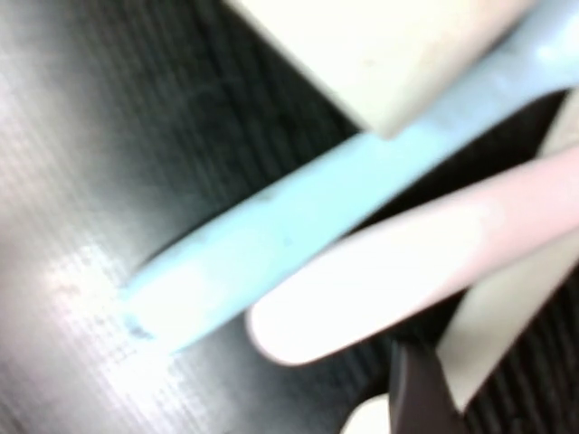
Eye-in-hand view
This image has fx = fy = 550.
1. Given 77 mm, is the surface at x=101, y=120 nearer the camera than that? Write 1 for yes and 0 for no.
0
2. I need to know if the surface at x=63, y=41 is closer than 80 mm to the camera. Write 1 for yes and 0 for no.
0
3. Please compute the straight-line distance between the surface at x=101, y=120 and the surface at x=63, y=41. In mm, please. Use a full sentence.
The segment joining the surface at x=101, y=120 and the surface at x=63, y=41 has a length of 20 mm.
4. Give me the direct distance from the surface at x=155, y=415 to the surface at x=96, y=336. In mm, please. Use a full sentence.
The surface at x=155, y=415 and the surface at x=96, y=336 are 29 mm apart.
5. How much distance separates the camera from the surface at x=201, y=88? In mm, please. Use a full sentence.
Relative to the camera, the surface at x=201, y=88 sits at a depth of 132 mm.
